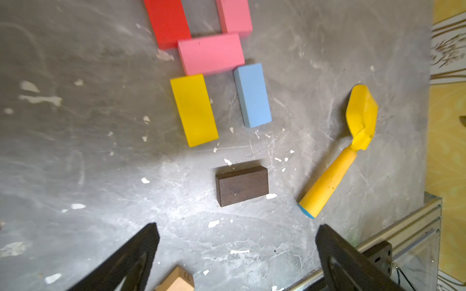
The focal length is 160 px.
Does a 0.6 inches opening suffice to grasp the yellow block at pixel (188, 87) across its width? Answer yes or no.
No.
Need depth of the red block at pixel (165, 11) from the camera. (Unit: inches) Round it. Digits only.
6
